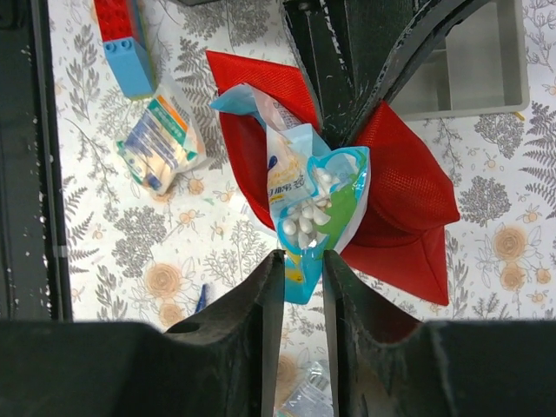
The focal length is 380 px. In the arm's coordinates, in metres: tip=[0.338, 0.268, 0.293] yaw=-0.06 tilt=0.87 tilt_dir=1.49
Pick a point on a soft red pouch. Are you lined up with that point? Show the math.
Soft red pouch: pixel (394, 251)
Where the gripper would land, going straight down: (302, 256)
Gap right in the image ≈ 0.051 m
Gap up in the image ≈ -0.004 m
Image right, in the arm's axes = (cos(yaw), sin(yaw)) = (cos(-0.06), sin(-0.06)) = (0.998, -0.060)
Image up, in the arm's axes = (-sin(yaw), cos(yaw)) = (0.060, 0.998)
Move = gap right × image right + gap up × image up = 0.051 × (0.998, -0.060) + (-0.004) × (0.060, 0.998) = (0.051, -0.007) m
New position = tip + move = (0.338, 0.268) + (0.051, -0.007) = (0.389, 0.261) m
Length of the move = √(0.051² + (-0.007)²) = 0.051 m
Lined up (within 0.02 m)? 0.051 ≥ 0.02, so no
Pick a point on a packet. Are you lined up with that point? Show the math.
Packet: pixel (162, 147)
Where the gripper would land, going straight down: (302, 256)
Gap right in the image ≈ -0.149 m
Gap up in the image ≈ 0.089 m
Image right, in the arm's axes = (cos(yaw), sin(yaw)) = (cos(-0.06), sin(-0.06)) = (0.998, -0.060)
Image up, in the arm's axes = (-sin(yaw), cos(yaw)) = (0.060, 0.998)
Move = gap right × image right + gap up × image up = -0.149 × (0.998, -0.060) + 0.089 × (0.060, 0.998) = (-0.143, 0.098) m
New position = tip + move = (0.338, 0.268) + (-0.143, 0.098) = (0.195, 0.366) m
Length of the move = √((-0.143)² + 0.098²) = 0.173 m
Lined up (within 0.02 m)? 0.173 ≥ 0.02, so no
